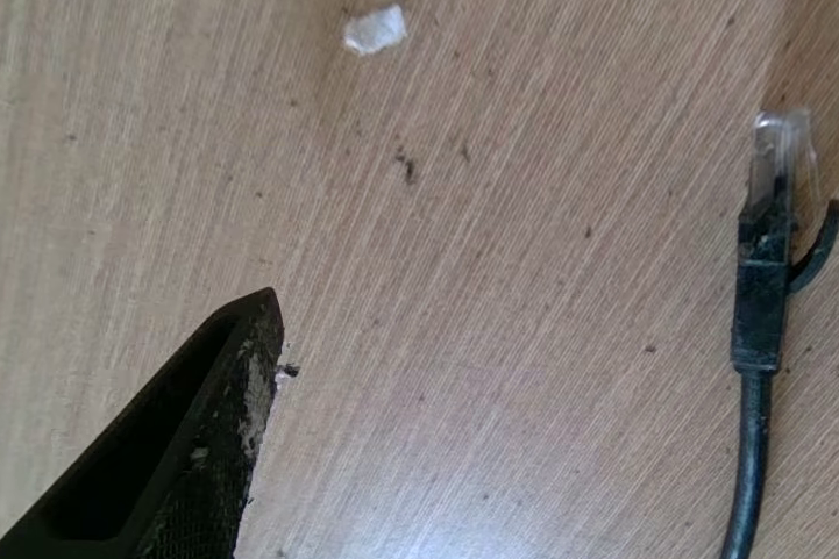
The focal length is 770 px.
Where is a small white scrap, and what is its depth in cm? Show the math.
Pixel: (376, 29)
Opposite edges: (343, 43), (405, 20)
Size in pixels = √((405 − 343)² + (43 − 20)²) = 66 px
Physical size ≈ 1.0 cm
Distance = focal length × physical size ÷ size in pixels = 770 × 1.0 ÷ 66 = 11.7 cm
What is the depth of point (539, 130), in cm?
11.9
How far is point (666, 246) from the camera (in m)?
0.13
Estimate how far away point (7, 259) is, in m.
0.14
